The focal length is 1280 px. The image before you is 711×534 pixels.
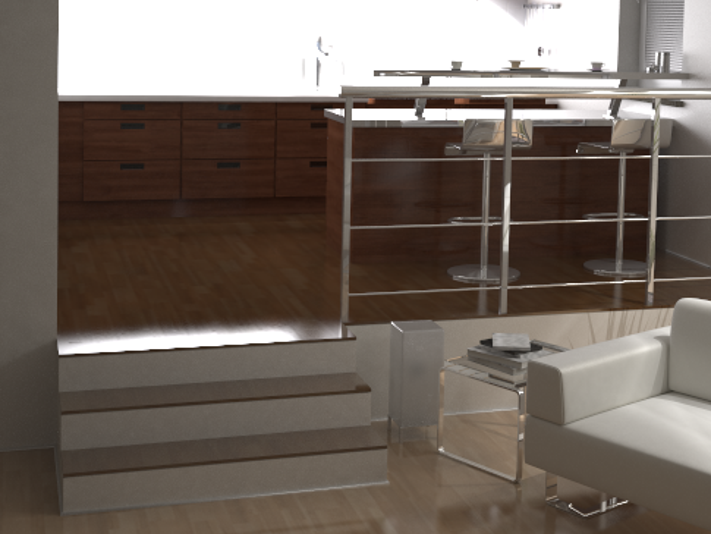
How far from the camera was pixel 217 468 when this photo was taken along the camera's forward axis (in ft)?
16.3

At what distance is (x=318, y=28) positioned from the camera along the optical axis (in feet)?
29.9

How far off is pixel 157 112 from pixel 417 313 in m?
3.07

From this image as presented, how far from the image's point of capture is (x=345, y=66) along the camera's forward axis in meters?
9.21

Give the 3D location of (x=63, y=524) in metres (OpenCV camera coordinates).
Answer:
(-1.02, 0.89, 4.76)

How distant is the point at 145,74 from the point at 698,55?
3837mm

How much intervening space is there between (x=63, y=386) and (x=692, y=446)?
2.45m

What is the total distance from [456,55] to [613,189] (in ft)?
7.97

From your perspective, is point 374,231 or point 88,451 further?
point 374,231

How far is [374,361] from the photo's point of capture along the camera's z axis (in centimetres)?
584

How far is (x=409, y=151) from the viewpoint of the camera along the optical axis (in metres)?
7.03

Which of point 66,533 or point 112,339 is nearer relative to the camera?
point 66,533

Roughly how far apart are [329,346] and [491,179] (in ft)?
6.75

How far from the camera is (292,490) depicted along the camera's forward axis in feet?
16.6

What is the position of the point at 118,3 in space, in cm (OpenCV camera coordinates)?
(-161, -179, 873)

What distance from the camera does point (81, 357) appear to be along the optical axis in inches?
207

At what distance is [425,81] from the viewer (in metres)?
6.92

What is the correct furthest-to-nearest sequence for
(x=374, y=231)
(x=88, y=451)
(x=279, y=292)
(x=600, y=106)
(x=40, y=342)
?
(x=600, y=106), (x=374, y=231), (x=279, y=292), (x=40, y=342), (x=88, y=451)

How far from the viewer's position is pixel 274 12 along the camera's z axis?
355 inches

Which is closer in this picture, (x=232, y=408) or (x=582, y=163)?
(x=232, y=408)

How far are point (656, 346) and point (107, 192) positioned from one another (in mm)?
4424

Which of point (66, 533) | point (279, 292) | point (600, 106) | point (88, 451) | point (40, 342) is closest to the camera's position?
point (66, 533)

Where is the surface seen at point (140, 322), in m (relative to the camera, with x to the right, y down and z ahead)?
(-0.93, 0.23, 5.75)
